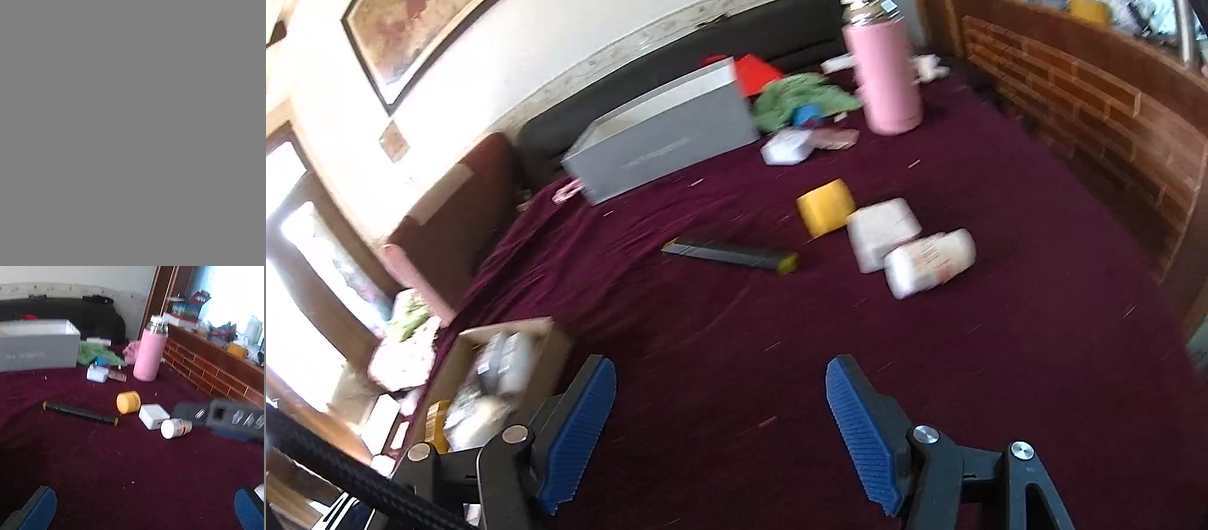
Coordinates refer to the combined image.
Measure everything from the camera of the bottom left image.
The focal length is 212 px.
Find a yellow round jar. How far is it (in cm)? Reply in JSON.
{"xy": [129, 402], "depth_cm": 39.6}
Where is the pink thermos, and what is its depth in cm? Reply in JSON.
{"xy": [151, 354], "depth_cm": 52.9}
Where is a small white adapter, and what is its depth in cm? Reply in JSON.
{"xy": [96, 373], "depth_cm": 49.2}
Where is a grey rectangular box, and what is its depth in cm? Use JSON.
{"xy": [27, 352], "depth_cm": 43.6}
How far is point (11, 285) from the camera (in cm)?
106.3
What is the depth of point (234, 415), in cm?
12.1
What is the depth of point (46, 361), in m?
0.480
